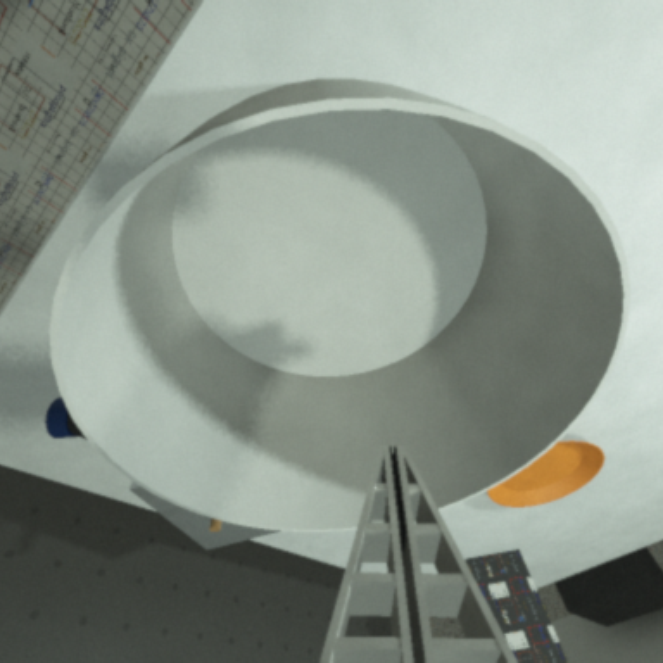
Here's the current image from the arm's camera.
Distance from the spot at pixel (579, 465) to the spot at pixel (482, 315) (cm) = 31.5
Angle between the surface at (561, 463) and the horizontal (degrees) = 0
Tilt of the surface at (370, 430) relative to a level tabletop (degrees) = 88
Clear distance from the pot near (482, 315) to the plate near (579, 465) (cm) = 19.3
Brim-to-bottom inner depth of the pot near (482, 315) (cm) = 12.3
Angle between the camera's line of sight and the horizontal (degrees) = 52
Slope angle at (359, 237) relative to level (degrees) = 0
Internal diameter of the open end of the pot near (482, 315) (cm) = 21.5
